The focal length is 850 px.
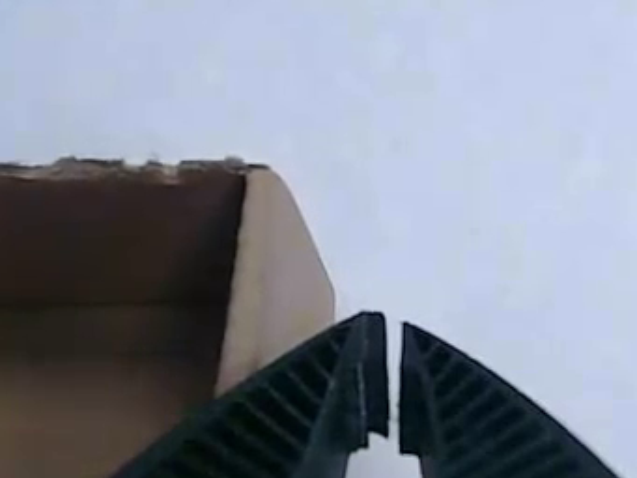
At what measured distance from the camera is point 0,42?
28.1cm

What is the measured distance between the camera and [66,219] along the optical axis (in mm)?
157

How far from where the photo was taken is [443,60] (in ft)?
0.801

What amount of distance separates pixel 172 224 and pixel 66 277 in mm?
31

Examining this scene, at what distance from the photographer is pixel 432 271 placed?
21.6 centimetres

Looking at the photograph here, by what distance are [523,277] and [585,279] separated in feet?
0.050

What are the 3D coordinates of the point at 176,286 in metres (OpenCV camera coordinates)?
(-0.028, 0.009, 0.174)

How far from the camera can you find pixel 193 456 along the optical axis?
9.8 cm

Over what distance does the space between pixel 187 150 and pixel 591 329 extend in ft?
0.403

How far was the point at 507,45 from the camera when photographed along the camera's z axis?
0.242 meters

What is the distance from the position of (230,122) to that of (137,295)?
86 millimetres

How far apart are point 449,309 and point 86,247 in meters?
0.091

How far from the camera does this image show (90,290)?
177 millimetres

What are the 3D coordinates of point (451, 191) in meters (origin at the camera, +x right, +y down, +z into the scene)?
(0.036, -0.013, 0.225)

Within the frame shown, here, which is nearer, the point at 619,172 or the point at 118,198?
the point at 118,198

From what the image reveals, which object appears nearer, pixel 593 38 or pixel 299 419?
pixel 299 419

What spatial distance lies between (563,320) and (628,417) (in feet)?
0.089

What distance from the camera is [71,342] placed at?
18.0 cm

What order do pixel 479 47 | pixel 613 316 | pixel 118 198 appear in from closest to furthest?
pixel 118 198 → pixel 613 316 → pixel 479 47

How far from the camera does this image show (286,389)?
11.2 centimetres

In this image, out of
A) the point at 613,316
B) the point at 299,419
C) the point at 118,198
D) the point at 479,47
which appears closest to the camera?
the point at 299,419

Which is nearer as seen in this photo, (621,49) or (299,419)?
(299,419)

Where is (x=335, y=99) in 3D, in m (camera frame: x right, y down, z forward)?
(0.005, -0.041, 0.246)
